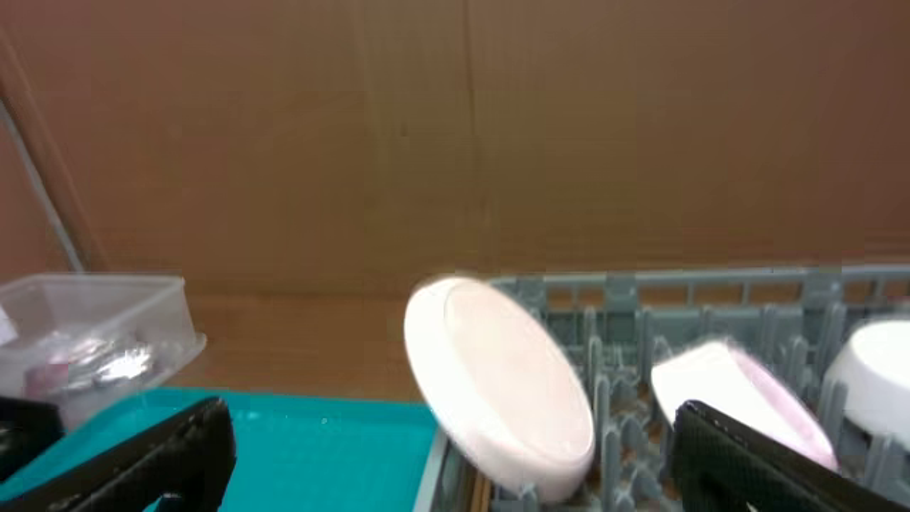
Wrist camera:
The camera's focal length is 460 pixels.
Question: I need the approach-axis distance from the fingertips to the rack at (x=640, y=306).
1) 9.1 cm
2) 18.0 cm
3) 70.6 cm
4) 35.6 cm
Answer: 4)

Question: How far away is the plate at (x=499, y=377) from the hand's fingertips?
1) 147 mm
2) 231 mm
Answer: 2)

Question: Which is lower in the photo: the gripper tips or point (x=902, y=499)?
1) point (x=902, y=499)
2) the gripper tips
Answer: 1)

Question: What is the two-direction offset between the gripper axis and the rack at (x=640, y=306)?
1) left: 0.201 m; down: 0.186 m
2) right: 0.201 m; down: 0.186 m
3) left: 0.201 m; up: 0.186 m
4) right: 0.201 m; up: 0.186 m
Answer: 2)

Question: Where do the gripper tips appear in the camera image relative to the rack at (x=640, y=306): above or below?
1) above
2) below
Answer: 2)

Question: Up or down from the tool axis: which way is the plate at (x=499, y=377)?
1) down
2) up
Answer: 1)

